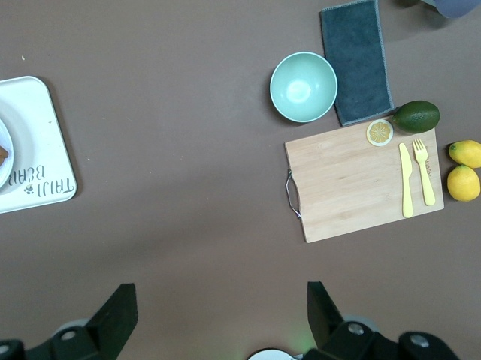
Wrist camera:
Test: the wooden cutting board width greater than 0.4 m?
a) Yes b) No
b
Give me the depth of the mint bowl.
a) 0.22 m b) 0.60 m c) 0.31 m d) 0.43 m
b
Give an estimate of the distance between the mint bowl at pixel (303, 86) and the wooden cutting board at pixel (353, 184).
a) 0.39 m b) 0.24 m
b
